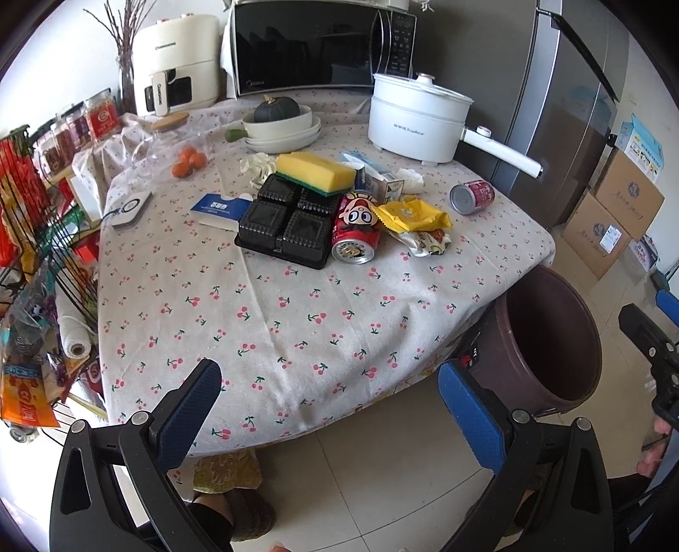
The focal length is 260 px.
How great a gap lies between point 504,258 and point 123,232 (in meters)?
0.630

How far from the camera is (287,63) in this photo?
0.419m

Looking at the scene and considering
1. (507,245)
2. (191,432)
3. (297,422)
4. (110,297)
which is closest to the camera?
(191,432)

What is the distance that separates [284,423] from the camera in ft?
0.717

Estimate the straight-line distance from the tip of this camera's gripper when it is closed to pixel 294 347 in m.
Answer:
0.123

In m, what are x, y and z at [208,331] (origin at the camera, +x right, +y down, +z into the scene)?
(-0.130, 0.047, 0.249)

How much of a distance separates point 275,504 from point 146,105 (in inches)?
37.59

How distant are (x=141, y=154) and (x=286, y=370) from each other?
535 mm

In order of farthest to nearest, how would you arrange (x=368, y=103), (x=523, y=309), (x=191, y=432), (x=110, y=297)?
1. (x=368, y=103)
2. (x=523, y=309)
3. (x=110, y=297)
4. (x=191, y=432)

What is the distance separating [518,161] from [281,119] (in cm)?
53.7

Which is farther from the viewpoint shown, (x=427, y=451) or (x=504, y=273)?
(x=427, y=451)

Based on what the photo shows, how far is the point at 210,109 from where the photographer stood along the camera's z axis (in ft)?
1.540

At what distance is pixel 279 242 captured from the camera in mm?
293

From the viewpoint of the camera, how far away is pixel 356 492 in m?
0.383

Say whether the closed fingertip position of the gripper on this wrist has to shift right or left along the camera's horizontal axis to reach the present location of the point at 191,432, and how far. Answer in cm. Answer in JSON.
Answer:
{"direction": "left", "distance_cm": 5.1}

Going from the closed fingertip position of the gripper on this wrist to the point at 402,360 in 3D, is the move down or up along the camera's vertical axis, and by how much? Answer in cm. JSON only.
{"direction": "down", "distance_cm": 4.4}

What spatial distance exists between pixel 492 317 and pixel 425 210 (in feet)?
0.620

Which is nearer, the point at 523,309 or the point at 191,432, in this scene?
the point at 191,432

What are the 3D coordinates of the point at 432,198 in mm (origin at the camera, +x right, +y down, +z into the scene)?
(177, -156, 418)

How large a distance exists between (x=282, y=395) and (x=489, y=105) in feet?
2.716

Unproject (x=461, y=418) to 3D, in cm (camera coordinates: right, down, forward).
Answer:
(4.9, 5.0, 8.2)

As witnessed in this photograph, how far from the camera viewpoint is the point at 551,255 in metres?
0.375

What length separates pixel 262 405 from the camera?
0.212 m

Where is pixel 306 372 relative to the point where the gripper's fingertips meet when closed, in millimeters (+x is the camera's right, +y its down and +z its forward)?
(-24, 44, 100)

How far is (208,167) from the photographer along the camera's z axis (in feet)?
1.533

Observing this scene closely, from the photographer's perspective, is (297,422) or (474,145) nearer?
(297,422)

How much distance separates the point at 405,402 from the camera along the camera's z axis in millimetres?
504
